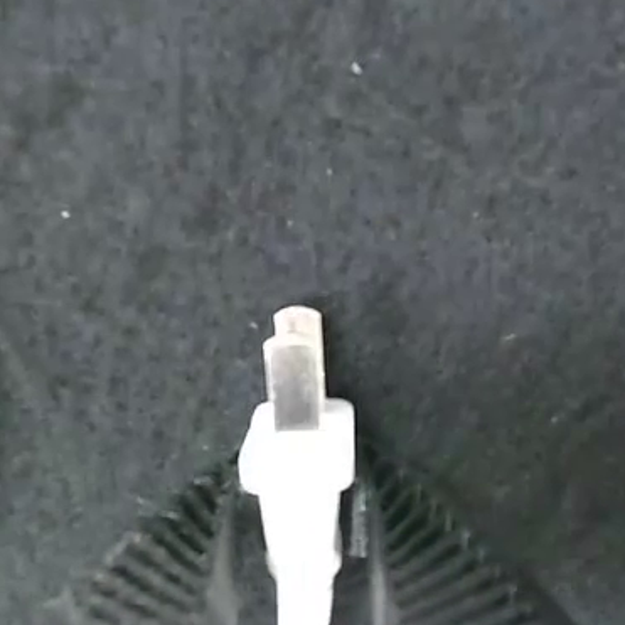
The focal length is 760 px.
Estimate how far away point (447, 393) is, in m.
0.113
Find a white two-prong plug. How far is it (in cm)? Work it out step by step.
Pixel: (295, 460)
Edges: (243, 489), (346, 489)
Apparent size = 346 - 243 = 103 px
Real size ≈ 1.5 cm
Depth = focal length * real size / apparent size = 760 * 1.5 / 103 = 11.1 cm
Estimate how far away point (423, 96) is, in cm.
9.9
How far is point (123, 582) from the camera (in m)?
0.094
